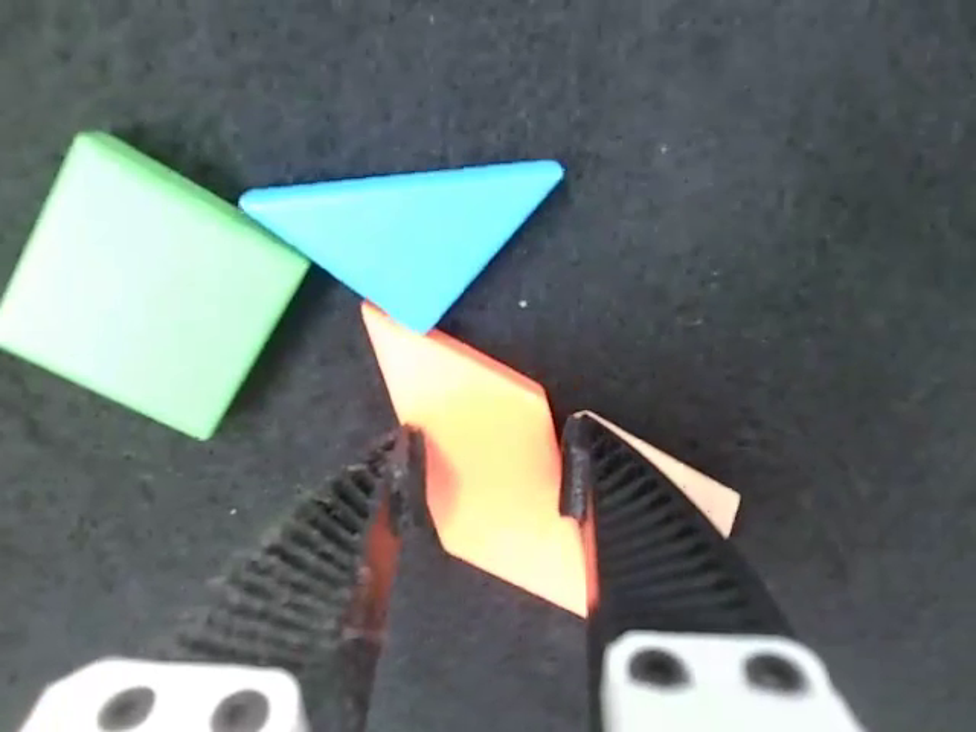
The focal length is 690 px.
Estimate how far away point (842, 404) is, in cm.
13.1
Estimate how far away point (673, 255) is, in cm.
11.7
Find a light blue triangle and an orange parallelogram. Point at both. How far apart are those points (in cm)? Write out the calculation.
Light blue triangle: at (414, 227), depth ≈ 10.4 cm
Orange parallelogram: at (481, 443), depth ≈ 12.1 cm
Offset across the image ≈ 3.6 cm
Depth offset = 12.1 − 10.4 = 1.7 cm
Straight-line distance = √(offset across the image² + depth offset²) = √(3.6² + 1.7²) = 4.0 cm
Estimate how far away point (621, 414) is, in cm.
12.6
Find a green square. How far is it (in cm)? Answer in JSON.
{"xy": [145, 281], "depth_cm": 10.3}
